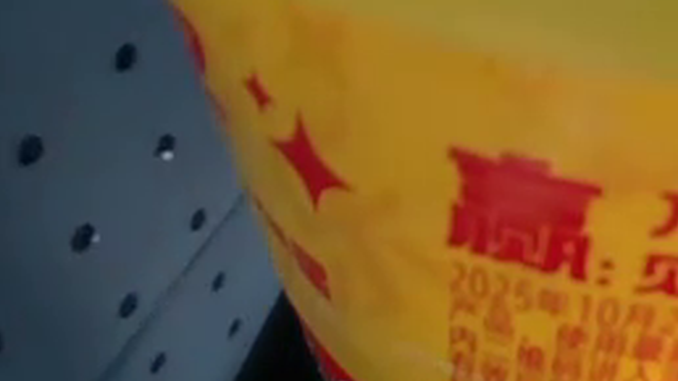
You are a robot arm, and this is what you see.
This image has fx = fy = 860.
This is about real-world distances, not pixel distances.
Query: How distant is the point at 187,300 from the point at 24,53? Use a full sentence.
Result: The distance from the point at 24,53 to the point at 187,300 is 82 millimetres.
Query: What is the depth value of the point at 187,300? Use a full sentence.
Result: The depth of the point at 187,300 is 209 millimetres.
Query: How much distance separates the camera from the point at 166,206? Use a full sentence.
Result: The point at 166,206 has a depth from the camera of 189 millimetres.
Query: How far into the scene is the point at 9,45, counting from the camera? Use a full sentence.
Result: The point at 9,45 sits 140 millimetres from the camera.
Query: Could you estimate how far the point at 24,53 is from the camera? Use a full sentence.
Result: In camera coordinates, the point at 24,53 has a depth of 143 millimetres.
